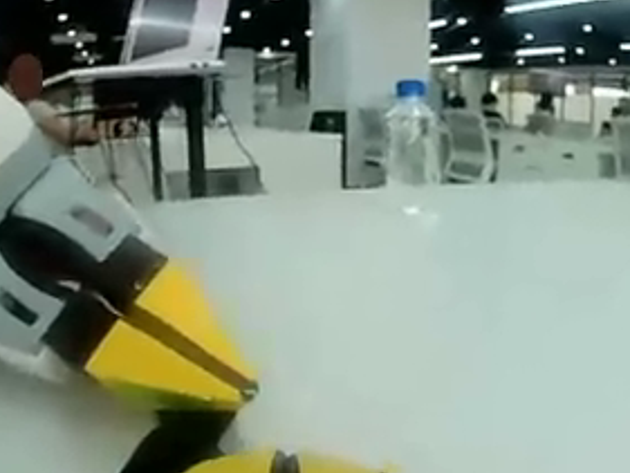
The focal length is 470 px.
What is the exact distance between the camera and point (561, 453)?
0.131 m

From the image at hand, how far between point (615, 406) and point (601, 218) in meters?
0.406

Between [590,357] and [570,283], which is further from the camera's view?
[570,283]

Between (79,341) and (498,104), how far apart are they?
5356 millimetres

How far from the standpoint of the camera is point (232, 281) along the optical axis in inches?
11.56

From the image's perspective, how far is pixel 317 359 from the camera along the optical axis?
201mm

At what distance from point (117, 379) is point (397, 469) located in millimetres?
91

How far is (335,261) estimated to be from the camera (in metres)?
0.340

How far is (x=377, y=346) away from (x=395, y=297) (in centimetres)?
6.2

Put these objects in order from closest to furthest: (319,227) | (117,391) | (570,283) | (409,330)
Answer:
(117,391) < (409,330) < (570,283) < (319,227)

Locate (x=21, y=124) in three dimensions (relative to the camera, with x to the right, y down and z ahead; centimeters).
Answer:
(-12.1, -4.6, 16.5)

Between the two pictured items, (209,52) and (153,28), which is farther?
(153,28)

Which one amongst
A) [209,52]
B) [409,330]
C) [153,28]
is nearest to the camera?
[409,330]

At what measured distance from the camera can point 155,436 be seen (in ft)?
0.438

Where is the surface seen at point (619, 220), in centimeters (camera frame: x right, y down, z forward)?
(35.8, -1.6, 47.4)

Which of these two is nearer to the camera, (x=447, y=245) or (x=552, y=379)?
(x=552, y=379)

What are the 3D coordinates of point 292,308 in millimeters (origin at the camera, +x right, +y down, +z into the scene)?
(-12, 39, 256)

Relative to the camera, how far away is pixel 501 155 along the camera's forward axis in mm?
2861

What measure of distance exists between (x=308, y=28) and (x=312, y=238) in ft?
17.073

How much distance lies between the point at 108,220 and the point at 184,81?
2.217 ft

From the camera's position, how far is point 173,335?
144 millimetres

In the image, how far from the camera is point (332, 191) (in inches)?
24.82

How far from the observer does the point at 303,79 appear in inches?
202.79
